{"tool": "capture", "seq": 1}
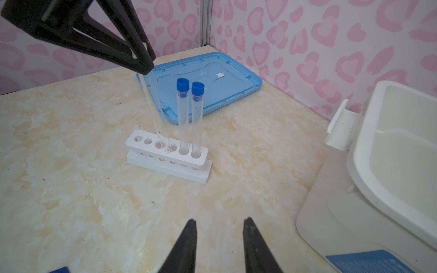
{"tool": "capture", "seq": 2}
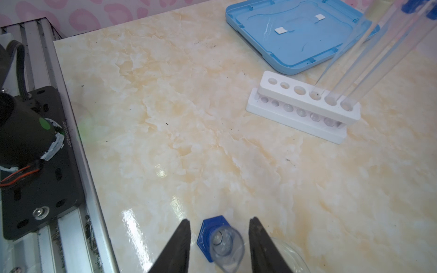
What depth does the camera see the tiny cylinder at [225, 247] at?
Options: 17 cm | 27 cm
17 cm

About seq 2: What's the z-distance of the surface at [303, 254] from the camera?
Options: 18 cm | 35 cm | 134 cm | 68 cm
18 cm

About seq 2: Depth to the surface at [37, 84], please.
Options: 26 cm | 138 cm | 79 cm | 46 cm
26 cm

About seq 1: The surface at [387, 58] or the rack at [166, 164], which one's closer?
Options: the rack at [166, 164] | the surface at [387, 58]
the rack at [166, 164]

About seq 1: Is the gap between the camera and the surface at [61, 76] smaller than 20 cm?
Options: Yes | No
No

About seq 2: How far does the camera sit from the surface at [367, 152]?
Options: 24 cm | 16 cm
24 cm

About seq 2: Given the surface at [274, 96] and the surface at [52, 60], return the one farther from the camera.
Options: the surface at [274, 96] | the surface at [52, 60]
the surface at [52, 60]

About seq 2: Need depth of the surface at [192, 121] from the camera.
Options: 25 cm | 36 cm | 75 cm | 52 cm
25 cm

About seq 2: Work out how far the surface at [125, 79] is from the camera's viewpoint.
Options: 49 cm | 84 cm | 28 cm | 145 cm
28 cm

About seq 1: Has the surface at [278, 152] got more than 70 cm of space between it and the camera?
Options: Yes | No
No

